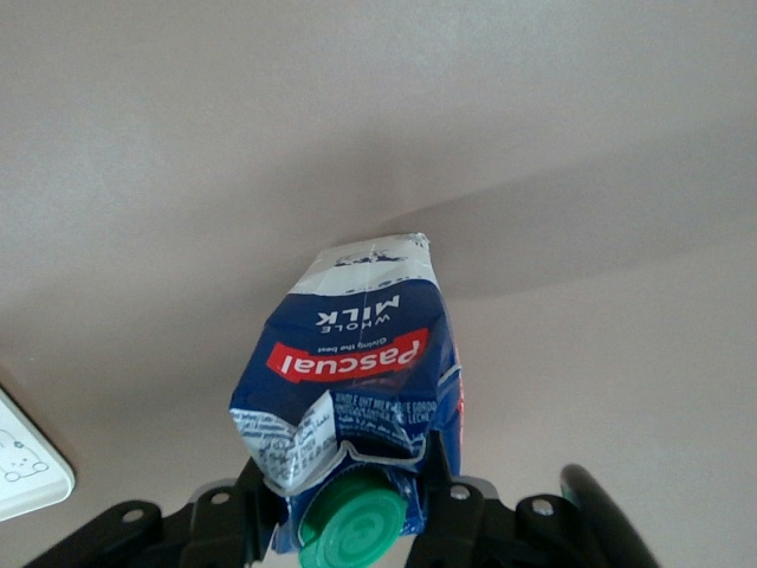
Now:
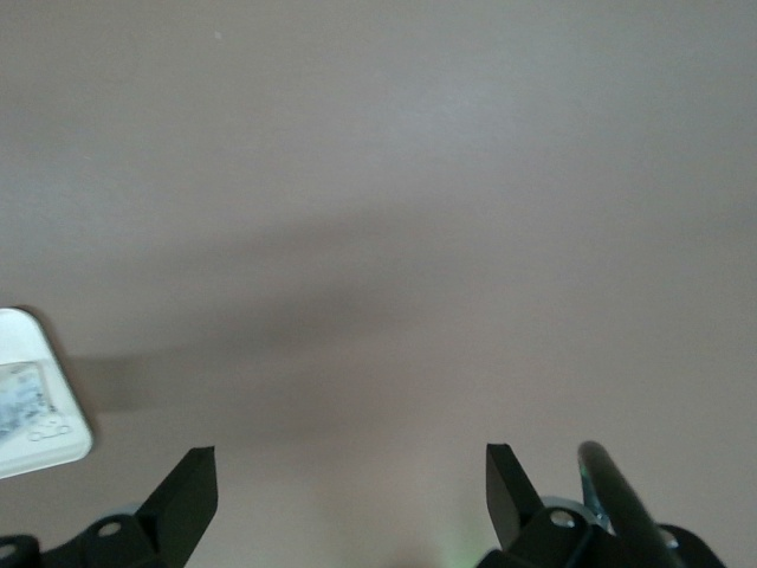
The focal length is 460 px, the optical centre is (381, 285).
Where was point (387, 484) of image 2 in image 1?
hidden
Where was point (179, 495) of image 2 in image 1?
on the gripper
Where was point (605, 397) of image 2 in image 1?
out of view
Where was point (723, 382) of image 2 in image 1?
out of view
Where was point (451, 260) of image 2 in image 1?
[515, 182]
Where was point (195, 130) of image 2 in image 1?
[70, 30]
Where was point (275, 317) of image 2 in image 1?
[259, 304]
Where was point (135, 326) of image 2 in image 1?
[81, 336]
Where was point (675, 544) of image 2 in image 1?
on the gripper
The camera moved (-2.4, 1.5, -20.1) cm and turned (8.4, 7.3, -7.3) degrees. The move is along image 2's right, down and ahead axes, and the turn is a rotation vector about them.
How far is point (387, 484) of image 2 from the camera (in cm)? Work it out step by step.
Match in image 1: hidden, so can't triangulate
Depth by eye: about 63.2 cm
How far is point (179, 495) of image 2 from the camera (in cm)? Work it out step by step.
Match in image 1: it moves with the camera, so can't triangulate
Depth by eye: about 12.1 cm
